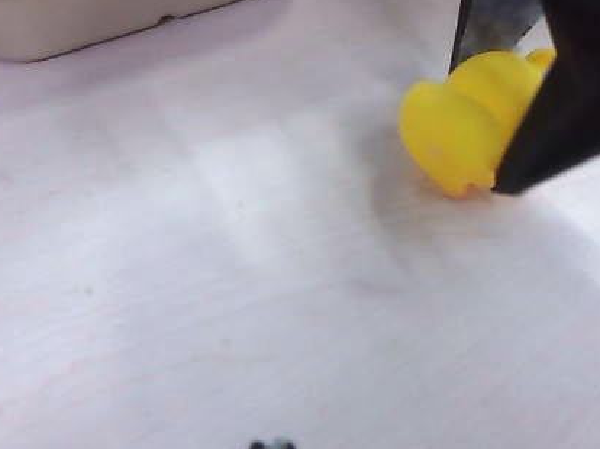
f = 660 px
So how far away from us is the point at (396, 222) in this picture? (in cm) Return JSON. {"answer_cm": 21.4}
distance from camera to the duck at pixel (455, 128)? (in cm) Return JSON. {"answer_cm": 19.7}
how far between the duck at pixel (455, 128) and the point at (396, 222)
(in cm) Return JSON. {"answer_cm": 3.7}
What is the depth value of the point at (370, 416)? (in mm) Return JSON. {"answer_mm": 175}
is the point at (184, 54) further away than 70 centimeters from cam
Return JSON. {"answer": false}
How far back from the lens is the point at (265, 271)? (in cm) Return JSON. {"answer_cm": 20.6}
